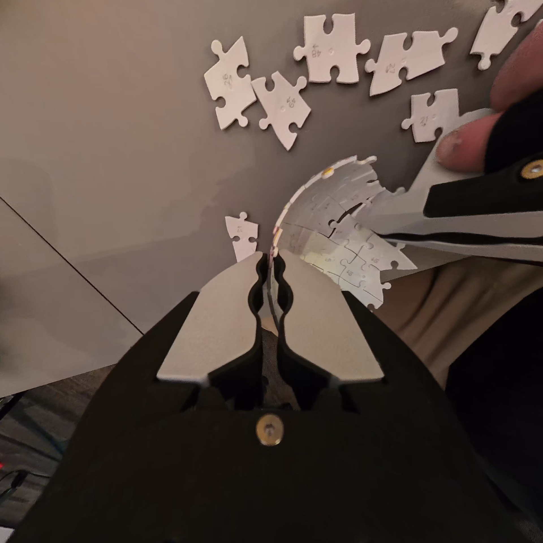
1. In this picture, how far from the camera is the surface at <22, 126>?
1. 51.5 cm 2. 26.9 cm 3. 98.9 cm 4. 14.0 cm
4.
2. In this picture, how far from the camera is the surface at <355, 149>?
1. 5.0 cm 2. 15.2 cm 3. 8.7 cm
2.
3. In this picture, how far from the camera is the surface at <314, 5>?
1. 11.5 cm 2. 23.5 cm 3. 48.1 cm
1.
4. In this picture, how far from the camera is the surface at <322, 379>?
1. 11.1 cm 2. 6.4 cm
2.
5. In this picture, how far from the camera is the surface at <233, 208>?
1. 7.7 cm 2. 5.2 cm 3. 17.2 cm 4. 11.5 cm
3.
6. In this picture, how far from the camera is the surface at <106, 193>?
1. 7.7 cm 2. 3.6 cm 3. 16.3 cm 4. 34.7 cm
3.
